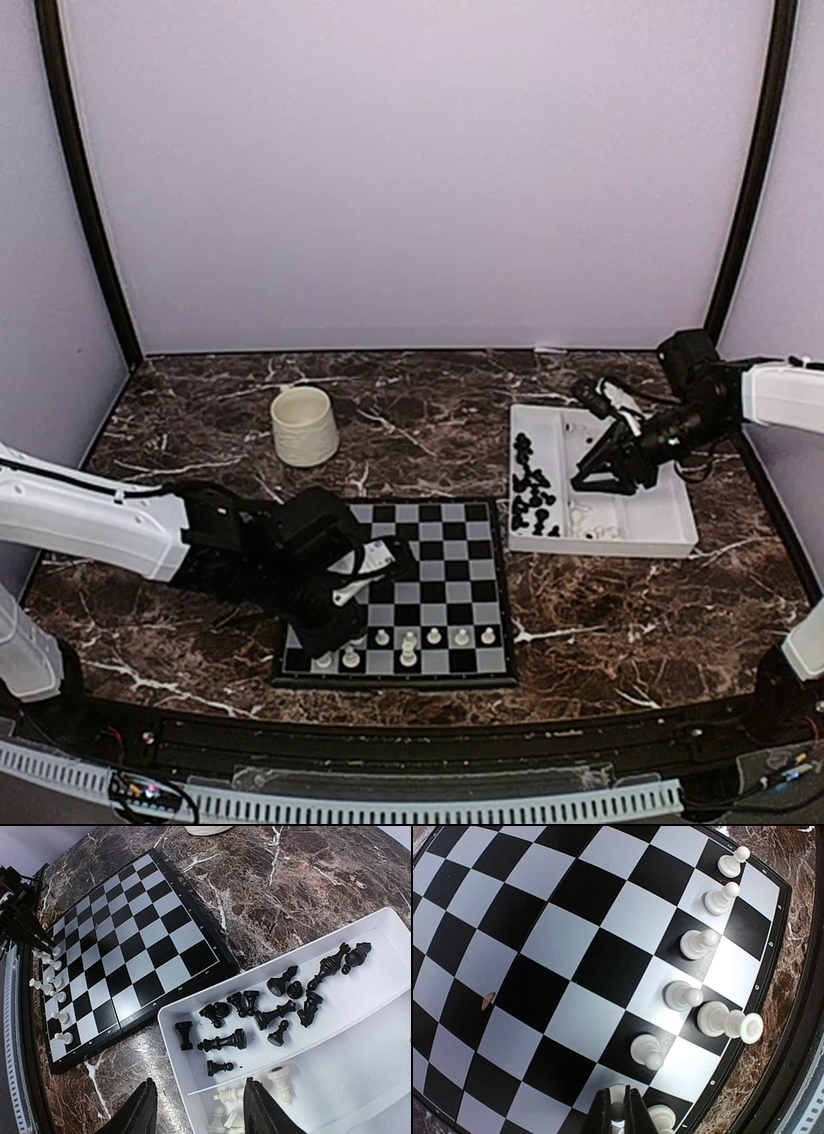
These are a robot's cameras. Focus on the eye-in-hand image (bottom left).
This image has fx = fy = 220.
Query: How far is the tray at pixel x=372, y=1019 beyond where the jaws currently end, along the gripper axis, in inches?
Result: 2.8 in
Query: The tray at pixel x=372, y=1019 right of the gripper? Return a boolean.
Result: true
